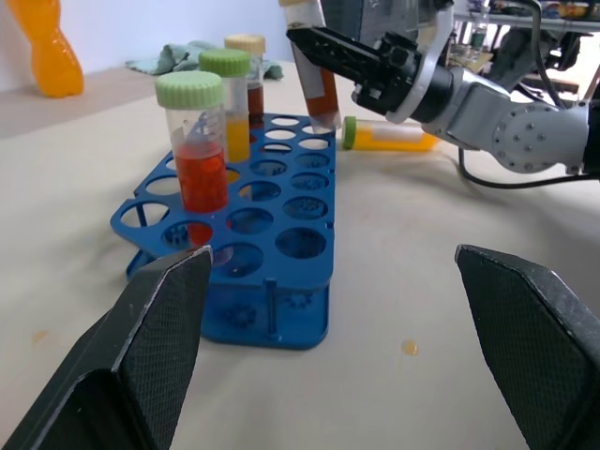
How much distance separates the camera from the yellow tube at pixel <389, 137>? Approx. 15.7 in
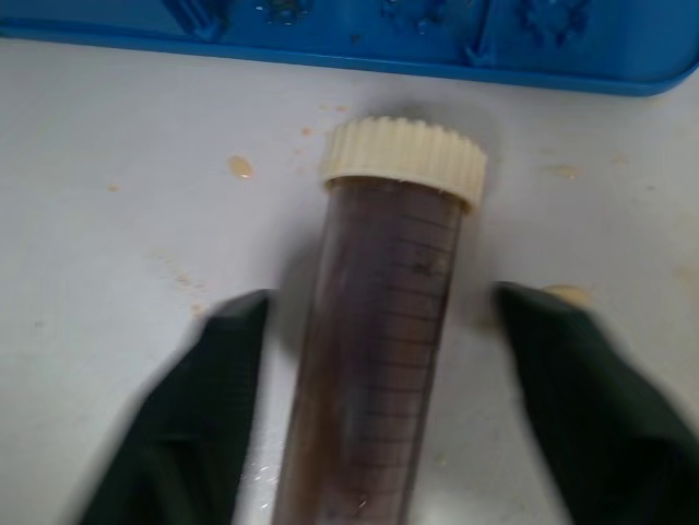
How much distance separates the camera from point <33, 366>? Approx. 4.7 in
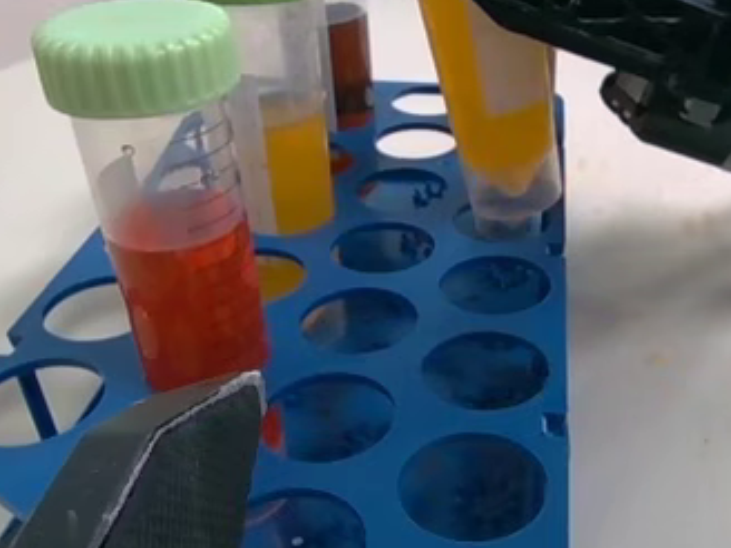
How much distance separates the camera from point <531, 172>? Approx. 9.4 in
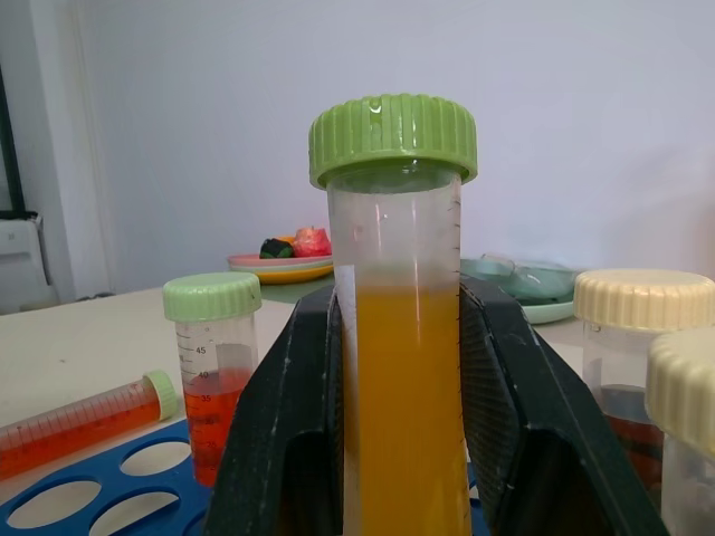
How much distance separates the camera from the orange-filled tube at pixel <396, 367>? Approx. 3.1 in
